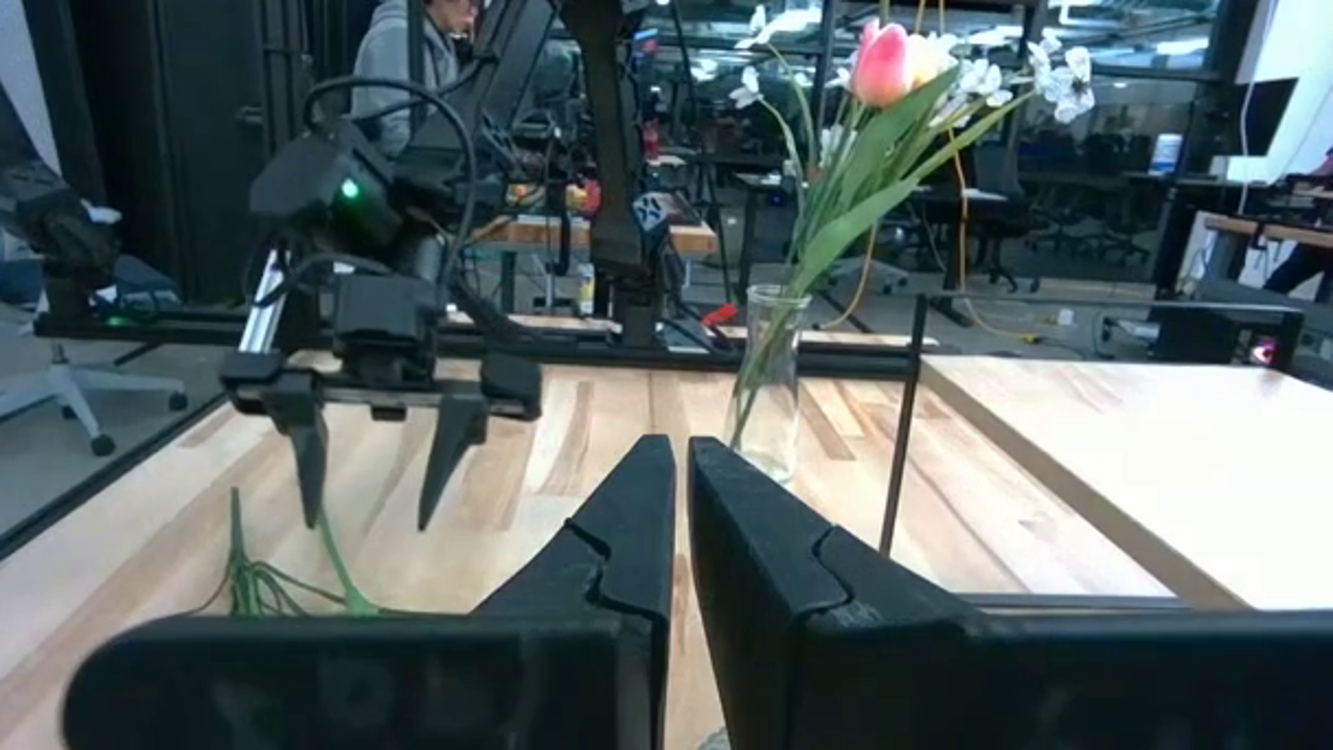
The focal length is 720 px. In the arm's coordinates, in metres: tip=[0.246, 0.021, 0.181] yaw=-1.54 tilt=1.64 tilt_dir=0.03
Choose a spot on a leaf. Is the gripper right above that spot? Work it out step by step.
Leaf: at (838, 233)
Where the gripper would land: below the image
Error right in the image: about 0.125 m
Error up in the image: about 0.363 m
Image right, in the arm's axes = (cos(yaw), sin(yaw)) = (cos(-1.54), sin(-1.54)) = (0.031, -1.000)
Image up, in the arm's axes = (-sin(yaw), cos(yaw)) = (1.000, 0.031)
Move = error right * image right + error up * image up = 0.125 * (0.031, -1.000) + 0.363 * (1.000, 0.031) = (0.367, -0.114) m
New position = tip + move = (0.246, 0.021) + (0.367, -0.114) = (0.613, -0.093) m
Length of the move = sqrt(0.367^2 + (-0.114)^2) = 0.384 m
Lined up (within 0.02 m)? 0.384 >= 0.02, so no
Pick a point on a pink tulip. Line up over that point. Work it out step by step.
Pink tulip: at (882, 80)
Where the gripper would land: below the image
Error right in the image: about 0.130 m
Error up in the image: about 0.326 m
Image right, in the arm's axes = (cos(yaw), sin(yaw)) = (cos(-1.54), sin(-1.54)) = (0.031, -1.000)
Image up, in the arm's axes = (-sin(yaw), cos(yaw)) = (1.000, 0.031)
Move = error right * image right + error up * image up = 0.130 * (0.031, -1.000) + 0.326 * (1.000, 0.031) = (0.330, -0.120) m
New position = tip + move = (0.246, 0.021) + (0.330, -0.120) = (0.576, -0.099) m
Length of the move = sqrt(0.330^2 + (-0.120)^2) = 0.351 m
Already lined up (within 0.02 m)? 0.351 >= 0.02, so no
